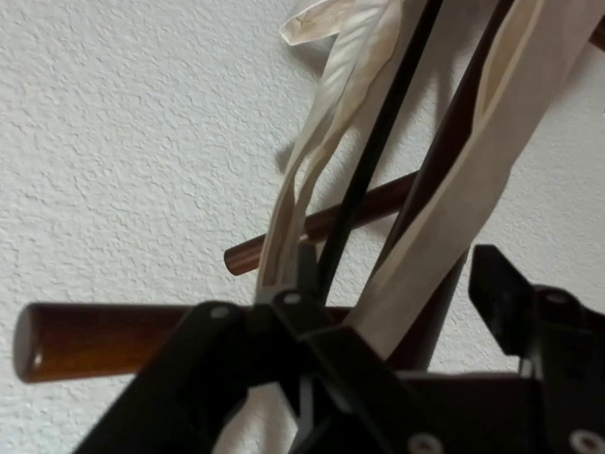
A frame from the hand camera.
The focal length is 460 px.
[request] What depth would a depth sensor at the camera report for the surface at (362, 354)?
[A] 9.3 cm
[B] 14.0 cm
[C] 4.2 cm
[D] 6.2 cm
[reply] [A] 9.3 cm
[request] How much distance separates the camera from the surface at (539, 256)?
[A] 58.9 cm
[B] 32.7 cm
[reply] [A] 58.9 cm
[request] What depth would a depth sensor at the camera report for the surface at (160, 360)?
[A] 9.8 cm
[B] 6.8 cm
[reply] [A] 9.8 cm
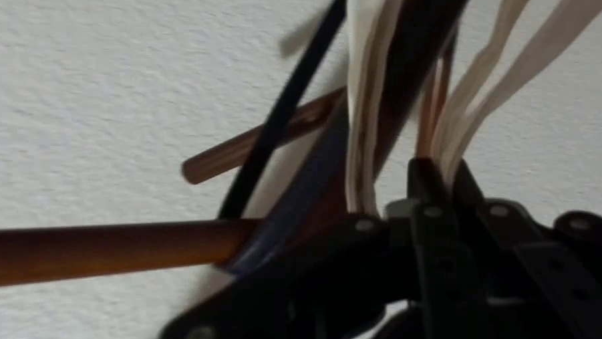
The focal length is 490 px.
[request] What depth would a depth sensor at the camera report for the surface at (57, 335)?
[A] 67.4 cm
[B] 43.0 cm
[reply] [B] 43.0 cm
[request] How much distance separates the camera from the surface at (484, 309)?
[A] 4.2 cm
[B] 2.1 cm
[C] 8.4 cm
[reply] [C] 8.4 cm
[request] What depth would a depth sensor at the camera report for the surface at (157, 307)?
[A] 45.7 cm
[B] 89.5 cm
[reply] [A] 45.7 cm
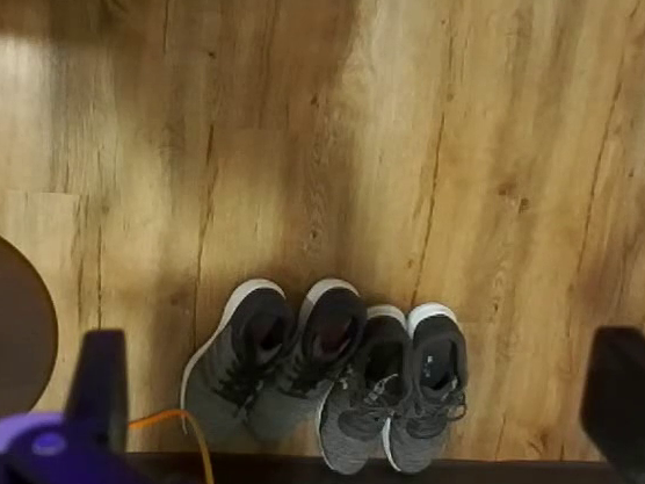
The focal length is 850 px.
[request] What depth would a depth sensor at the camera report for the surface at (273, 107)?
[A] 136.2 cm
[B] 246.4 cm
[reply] [A] 136.2 cm
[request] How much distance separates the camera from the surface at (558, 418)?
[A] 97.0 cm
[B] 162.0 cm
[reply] [B] 162.0 cm
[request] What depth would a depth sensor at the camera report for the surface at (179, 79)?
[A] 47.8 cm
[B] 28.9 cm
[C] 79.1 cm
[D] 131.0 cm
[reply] [D] 131.0 cm
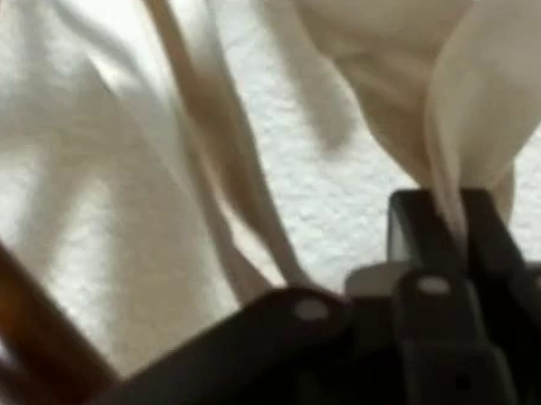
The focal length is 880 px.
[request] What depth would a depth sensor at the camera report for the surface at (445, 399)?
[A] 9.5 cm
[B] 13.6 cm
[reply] [A] 9.5 cm
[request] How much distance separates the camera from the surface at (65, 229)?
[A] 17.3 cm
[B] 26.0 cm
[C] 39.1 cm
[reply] [C] 39.1 cm
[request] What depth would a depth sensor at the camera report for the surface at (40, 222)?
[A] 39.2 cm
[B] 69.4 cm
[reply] [A] 39.2 cm
